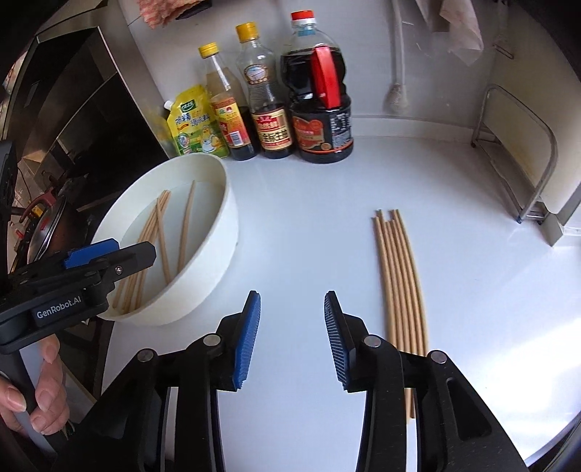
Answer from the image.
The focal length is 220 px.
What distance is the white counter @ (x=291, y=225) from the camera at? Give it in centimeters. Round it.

30cm

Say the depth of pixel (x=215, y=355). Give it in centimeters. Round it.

7cm

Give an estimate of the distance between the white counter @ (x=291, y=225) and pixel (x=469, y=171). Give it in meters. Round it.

0.34m

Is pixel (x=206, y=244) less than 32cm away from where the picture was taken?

Yes

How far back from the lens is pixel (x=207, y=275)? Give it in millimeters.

230mm

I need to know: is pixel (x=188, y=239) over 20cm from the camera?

Yes

